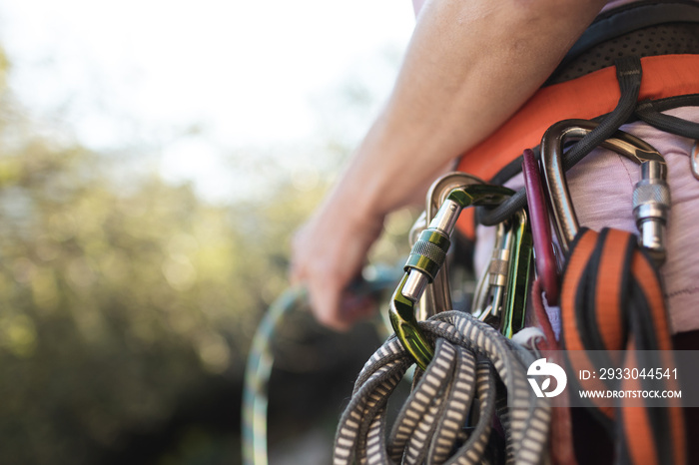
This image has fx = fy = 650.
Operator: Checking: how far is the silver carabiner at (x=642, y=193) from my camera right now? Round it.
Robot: 35 centimeters.
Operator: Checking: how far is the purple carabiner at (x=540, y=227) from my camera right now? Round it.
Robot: 36 centimeters.
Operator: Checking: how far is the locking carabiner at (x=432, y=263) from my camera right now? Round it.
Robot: 37 centimeters.
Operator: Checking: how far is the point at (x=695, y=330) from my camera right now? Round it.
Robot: 34 centimeters.
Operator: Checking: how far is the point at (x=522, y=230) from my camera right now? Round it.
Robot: 40 centimeters.
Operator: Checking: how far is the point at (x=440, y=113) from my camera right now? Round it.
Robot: 43 centimeters.
